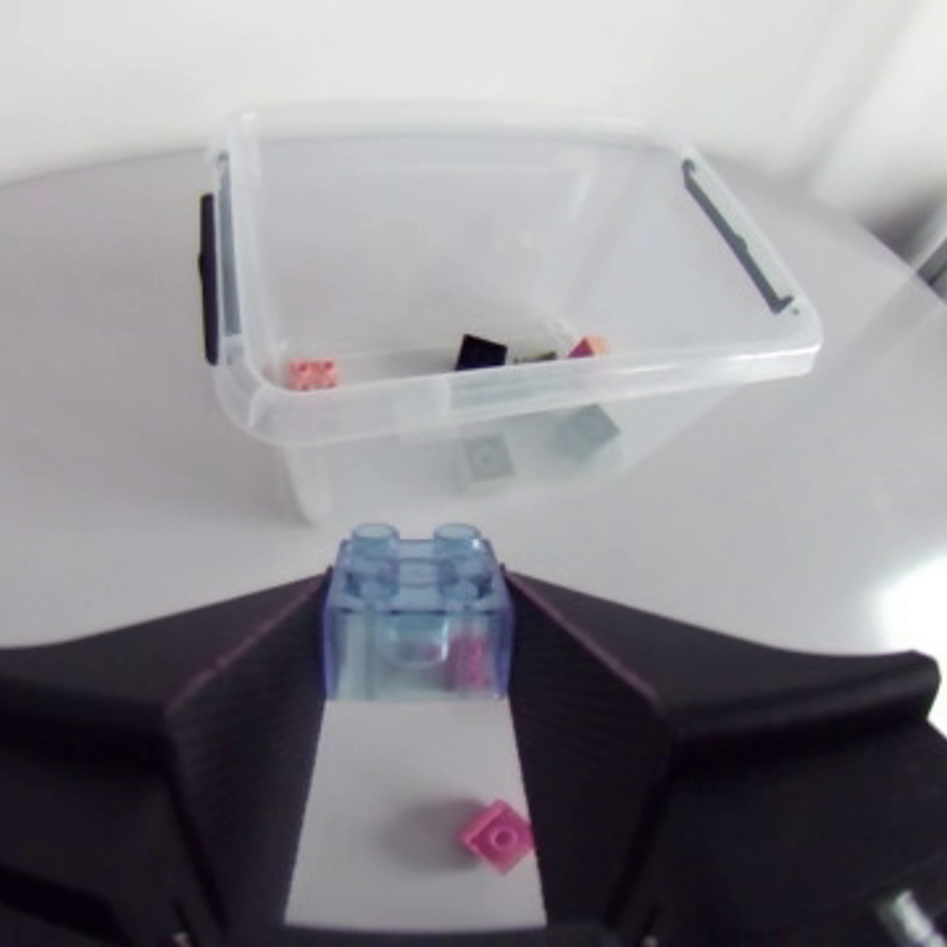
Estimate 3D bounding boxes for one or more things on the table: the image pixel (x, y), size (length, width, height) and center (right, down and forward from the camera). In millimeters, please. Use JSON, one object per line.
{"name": "clear plastic storage box", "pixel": [403, 303], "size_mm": [295, 191, 177], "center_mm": [14, -77, 325]}

